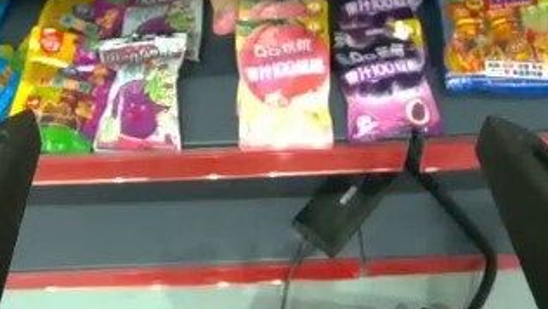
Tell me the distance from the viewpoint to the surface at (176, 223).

about 1037 millimeters

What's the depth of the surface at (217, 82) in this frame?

about 709 millimeters

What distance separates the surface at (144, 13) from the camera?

about 747 millimeters

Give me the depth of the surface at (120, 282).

about 1042 millimeters

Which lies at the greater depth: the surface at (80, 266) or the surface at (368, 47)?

the surface at (80, 266)

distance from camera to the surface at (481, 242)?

about 1048 millimeters

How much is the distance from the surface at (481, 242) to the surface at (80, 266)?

about 726 millimeters

